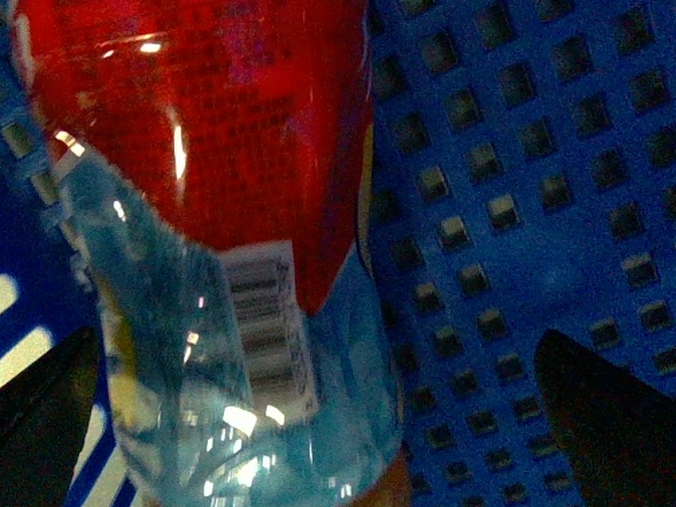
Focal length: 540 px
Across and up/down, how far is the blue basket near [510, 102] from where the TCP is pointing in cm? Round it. right: 5 centimetres; up: 3 centimetres
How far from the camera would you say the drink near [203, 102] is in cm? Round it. around 7 centimetres
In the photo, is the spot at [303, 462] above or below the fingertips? below
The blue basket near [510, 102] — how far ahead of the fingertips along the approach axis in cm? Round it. around 4 centimetres
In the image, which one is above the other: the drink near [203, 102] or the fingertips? the drink near [203, 102]
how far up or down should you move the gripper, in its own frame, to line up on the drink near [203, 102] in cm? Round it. up: 5 centimetres
